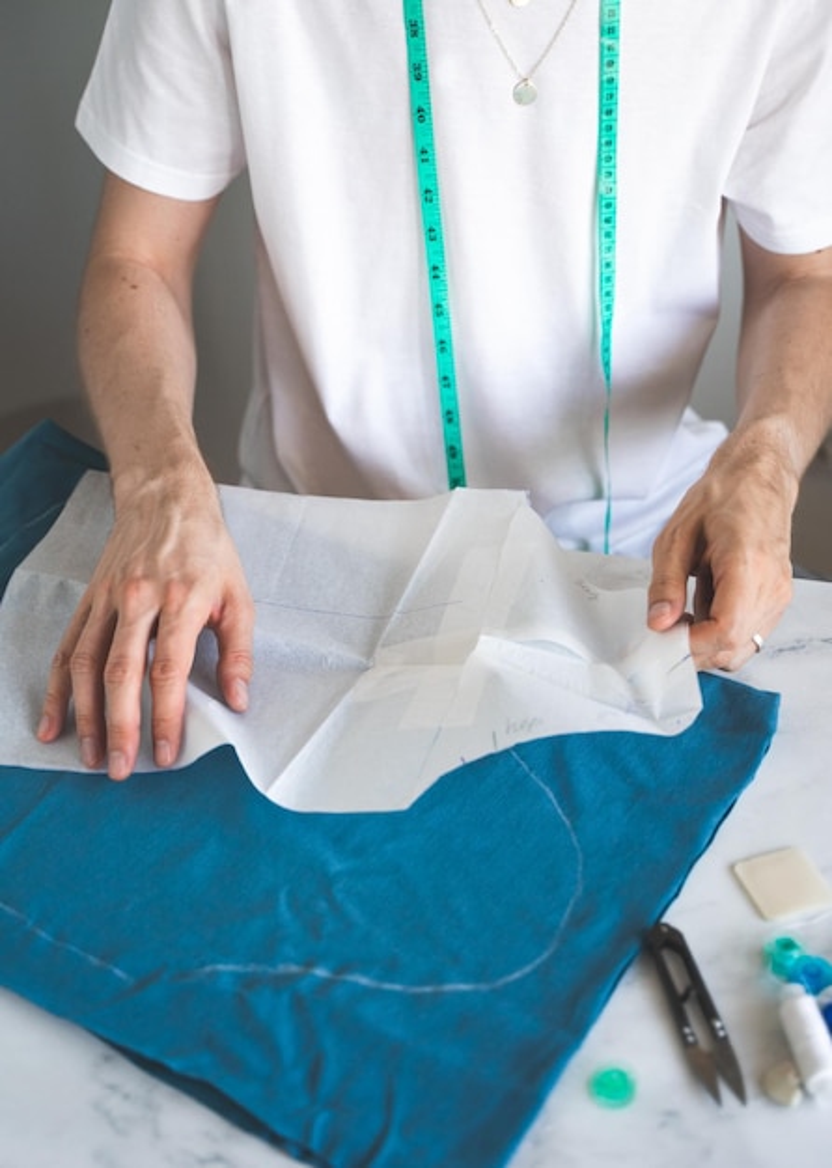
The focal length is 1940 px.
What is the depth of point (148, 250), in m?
1.494
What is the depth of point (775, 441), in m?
1.280
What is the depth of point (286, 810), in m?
1.136
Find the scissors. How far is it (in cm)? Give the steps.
Pixel: (679, 1010)
Edge pixels: (657, 924), (741, 1101)
Size in pixels = sqrt((741 - 657)^2 + (1101 - 924)^2) = 196 px
Physical size: about 10.3 cm
Distance = focal length * physical size / size in pixels = 1940 * 10.3 / 196 = 101.9 cm
